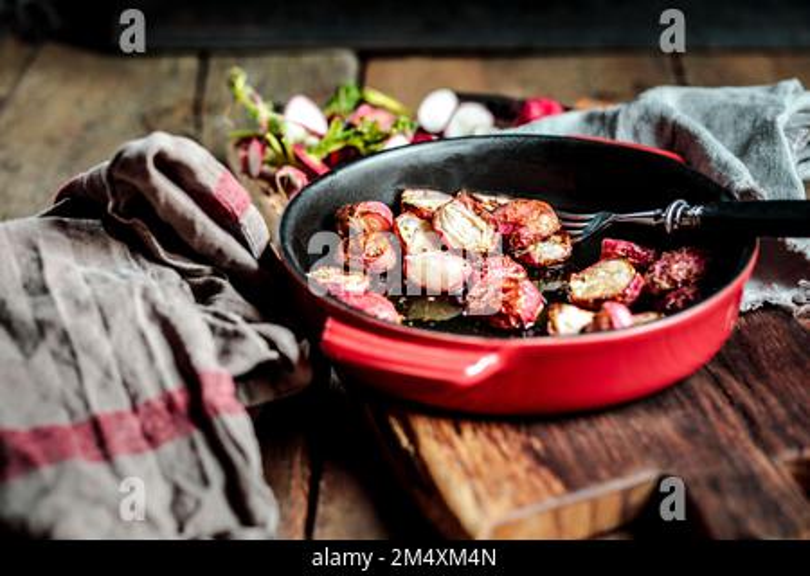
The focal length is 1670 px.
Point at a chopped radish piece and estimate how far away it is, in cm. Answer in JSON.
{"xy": [438, 272], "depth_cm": 88.2}
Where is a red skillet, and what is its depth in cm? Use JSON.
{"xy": [508, 355], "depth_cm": 78.7}
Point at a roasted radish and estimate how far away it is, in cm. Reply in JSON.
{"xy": [605, 283], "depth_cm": 87.2}
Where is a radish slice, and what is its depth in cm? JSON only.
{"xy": [470, 121], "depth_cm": 110.8}
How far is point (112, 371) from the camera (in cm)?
81.4
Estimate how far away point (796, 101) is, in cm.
101.2
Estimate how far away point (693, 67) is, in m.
1.386
